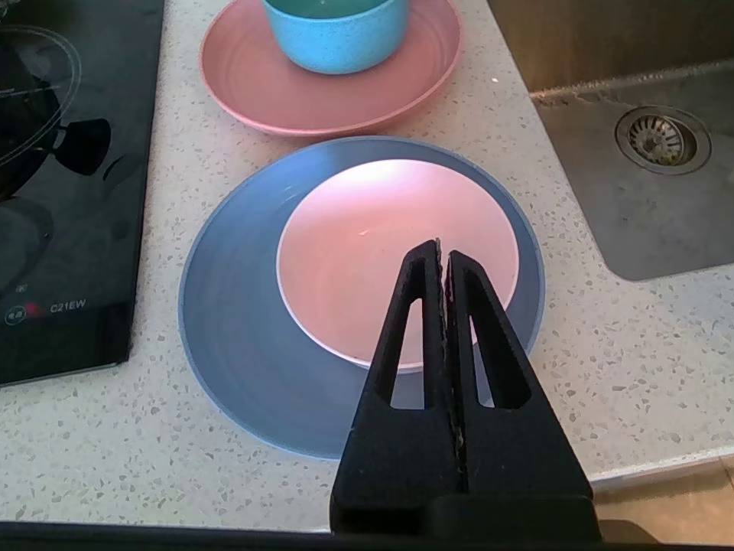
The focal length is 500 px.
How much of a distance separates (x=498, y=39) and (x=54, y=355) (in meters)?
0.391

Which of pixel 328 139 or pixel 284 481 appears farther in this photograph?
pixel 328 139

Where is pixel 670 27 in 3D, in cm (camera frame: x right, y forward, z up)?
(37.6, 59.3, 30.7)

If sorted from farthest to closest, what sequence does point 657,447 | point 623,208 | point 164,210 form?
point 623,208
point 164,210
point 657,447

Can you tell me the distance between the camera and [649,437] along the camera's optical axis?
0.785 ft

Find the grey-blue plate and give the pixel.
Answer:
(235, 336)

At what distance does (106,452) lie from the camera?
260mm

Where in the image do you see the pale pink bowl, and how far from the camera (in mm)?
(373, 229), 290 mm

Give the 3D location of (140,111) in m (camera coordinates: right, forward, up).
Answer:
(-0.171, 0.379, 0.124)

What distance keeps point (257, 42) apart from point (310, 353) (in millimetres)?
263

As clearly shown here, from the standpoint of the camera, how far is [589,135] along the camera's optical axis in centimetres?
62.3

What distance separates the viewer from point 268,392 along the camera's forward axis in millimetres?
255

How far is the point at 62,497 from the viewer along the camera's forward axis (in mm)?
251

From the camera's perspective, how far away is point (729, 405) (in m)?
0.244

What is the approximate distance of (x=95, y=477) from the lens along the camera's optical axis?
255 millimetres

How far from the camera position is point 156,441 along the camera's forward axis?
0.261 meters

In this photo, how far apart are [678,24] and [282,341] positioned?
2.090ft

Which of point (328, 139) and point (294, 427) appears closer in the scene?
point (294, 427)

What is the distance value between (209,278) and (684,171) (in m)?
0.577
